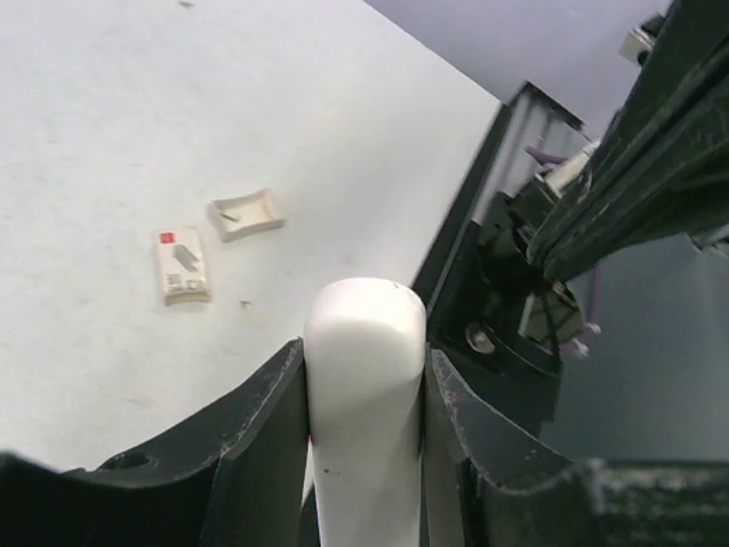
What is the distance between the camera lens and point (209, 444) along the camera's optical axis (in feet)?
0.266

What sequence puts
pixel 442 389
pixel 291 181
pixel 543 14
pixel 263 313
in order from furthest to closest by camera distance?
pixel 543 14 > pixel 291 181 > pixel 263 313 > pixel 442 389

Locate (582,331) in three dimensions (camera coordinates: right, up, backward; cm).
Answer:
(21.5, -5.7, -53.6)

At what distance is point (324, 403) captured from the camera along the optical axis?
129mm

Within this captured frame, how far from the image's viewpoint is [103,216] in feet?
1.323

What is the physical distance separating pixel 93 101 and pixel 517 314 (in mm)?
398

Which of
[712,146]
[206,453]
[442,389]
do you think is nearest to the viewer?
[206,453]

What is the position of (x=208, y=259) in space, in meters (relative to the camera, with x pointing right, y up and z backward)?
(-0.116, 0.010, -0.419)

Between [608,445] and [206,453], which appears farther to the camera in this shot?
[608,445]

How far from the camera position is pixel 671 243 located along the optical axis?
683 millimetres

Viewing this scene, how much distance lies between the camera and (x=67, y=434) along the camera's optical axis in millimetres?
329

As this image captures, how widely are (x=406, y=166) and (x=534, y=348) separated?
0.706ft

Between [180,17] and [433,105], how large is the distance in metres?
0.268

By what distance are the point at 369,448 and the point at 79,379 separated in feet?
0.910

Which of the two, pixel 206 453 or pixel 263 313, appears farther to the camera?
pixel 263 313

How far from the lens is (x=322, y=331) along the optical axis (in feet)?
0.398

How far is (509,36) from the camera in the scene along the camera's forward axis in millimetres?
668

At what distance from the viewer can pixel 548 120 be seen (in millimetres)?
696

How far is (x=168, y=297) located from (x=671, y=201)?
320 mm

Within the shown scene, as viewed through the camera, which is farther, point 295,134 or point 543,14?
point 543,14

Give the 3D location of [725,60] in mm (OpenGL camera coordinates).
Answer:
(87, 51, -131)

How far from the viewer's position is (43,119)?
421 mm

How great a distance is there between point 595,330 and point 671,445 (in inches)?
5.27
